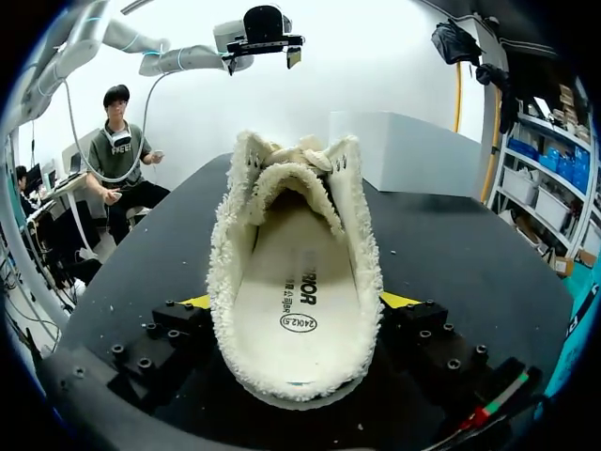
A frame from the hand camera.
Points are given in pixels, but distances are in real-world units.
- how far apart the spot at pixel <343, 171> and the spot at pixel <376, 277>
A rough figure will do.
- approximately 7 centimetres
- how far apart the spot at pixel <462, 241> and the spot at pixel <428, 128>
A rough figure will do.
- approximately 20 centimetres
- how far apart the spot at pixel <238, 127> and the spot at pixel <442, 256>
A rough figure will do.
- approximately 149 centimetres
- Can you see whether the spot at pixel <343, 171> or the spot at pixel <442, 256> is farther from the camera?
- the spot at pixel <442, 256>
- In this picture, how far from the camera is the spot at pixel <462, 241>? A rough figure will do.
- approximately 19 centimetres
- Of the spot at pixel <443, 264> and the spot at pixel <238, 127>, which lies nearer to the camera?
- the spot at pixel <443, 264>
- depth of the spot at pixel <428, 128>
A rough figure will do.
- approximately 27 centimetres
